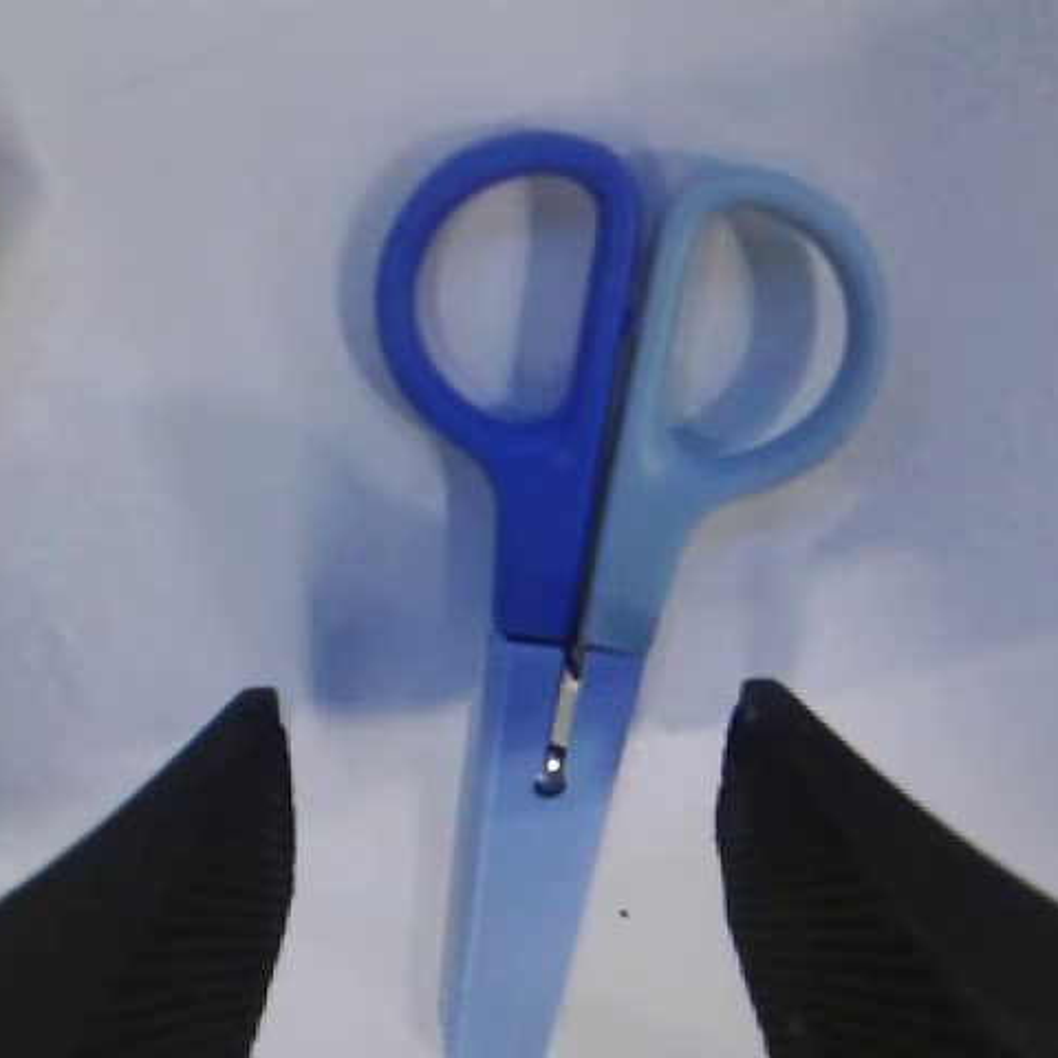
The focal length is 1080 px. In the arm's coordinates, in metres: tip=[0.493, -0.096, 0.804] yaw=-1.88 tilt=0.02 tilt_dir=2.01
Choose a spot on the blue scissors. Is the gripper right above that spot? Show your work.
Blue scissors: pixel (578, 574)
Spot straight below the gripper: (500, 688)
Offset right in the picture ~ 0.009 m
Offset up in the picture ~ 0.013 m
Picture right, in the arm's axes = (cos(yaw), sin(yaw)) = (cos(-1.88), sin(-1.88)) = (-0.304, -0.953)
Picture up, in the arm's axes = (-sin(yaw), cos(yaw)) = (0.953, -0.304)
Move = offset right * picture right + offset up * picture up = 0.009 * (-0.304, -0.953) + 0.013 * (0.953, -0.304) = (0.010, -0.013) m
Target = tip + move = (0.493, -0.096) + (0.010, -0.013) = (0.503, -0.109) m
Distance to move = sqrt(0.010**2 + (-0.013)**2) = 0.016 m
Lined up (within 0.02 m)? 0.016 < 0.02, so yes
